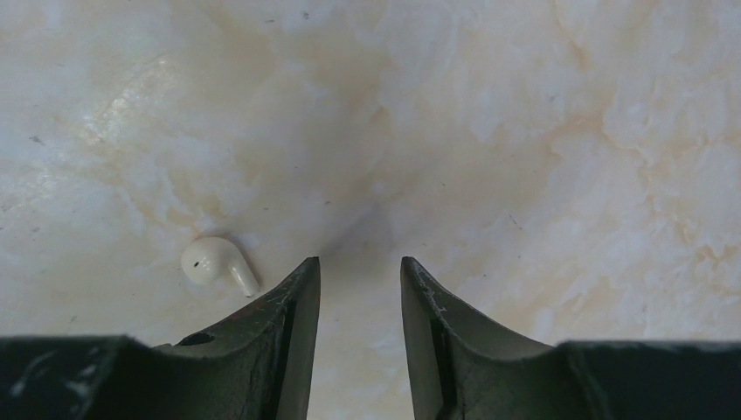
In this image, the depth of the whitish earbud is roughly 14 centimeters.
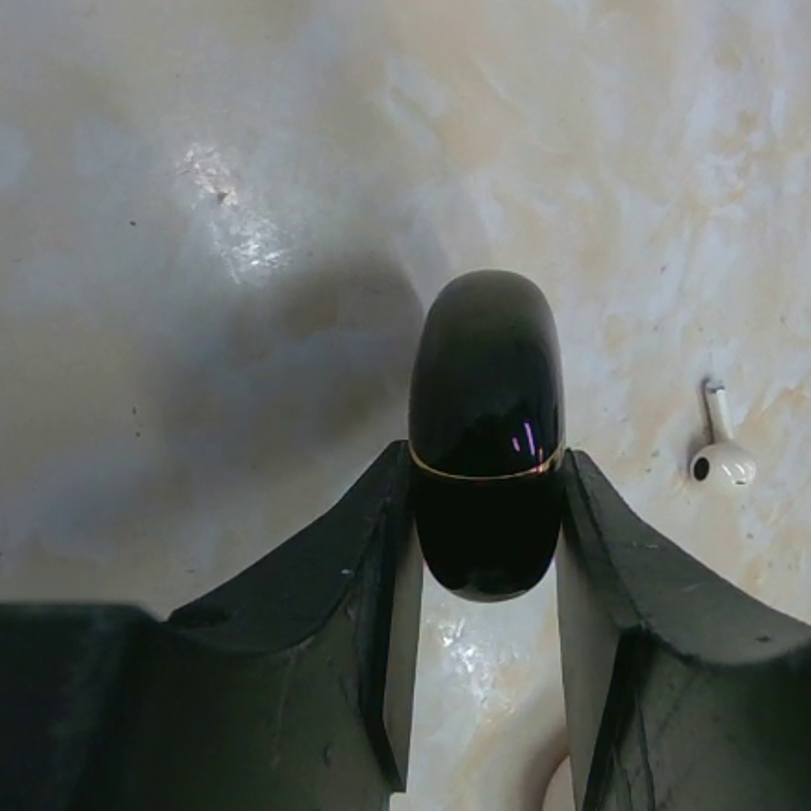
In this image, the depth of the whitish earbud at pixel (720, 466) is roughly 22 centimeters.
